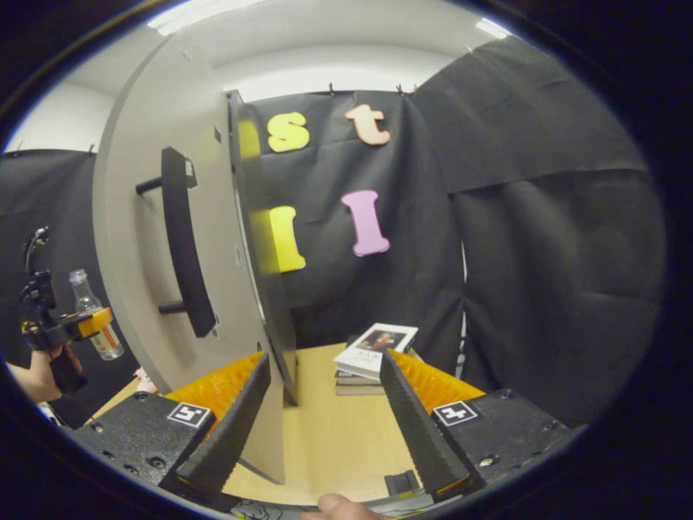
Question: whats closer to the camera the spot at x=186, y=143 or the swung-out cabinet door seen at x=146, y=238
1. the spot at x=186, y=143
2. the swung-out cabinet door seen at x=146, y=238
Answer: 2.

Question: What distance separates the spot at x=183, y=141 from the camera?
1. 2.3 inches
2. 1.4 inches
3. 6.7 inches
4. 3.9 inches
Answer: 3.

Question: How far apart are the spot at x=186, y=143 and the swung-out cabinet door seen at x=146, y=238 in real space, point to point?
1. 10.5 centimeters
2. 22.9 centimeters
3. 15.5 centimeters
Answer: 3.

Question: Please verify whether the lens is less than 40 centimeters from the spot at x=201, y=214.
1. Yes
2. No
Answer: 1.

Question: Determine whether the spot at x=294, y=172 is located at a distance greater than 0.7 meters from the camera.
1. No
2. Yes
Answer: 2.

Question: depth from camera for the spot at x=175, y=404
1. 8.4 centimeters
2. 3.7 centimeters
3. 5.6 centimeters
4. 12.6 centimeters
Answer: 3.

